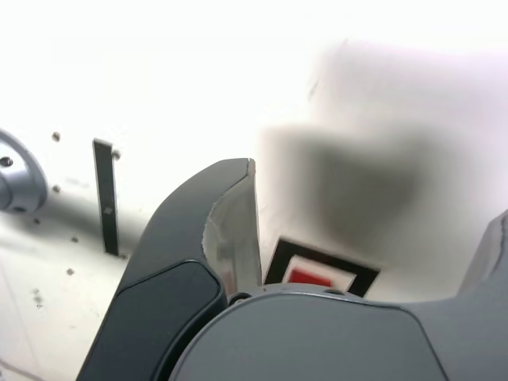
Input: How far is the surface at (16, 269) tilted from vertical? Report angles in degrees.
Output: 90
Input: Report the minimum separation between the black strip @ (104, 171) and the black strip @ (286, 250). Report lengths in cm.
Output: 17.1
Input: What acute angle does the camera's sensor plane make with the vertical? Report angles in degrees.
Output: 56
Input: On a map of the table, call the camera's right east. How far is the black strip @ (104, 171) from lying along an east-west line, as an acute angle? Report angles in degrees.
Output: 79
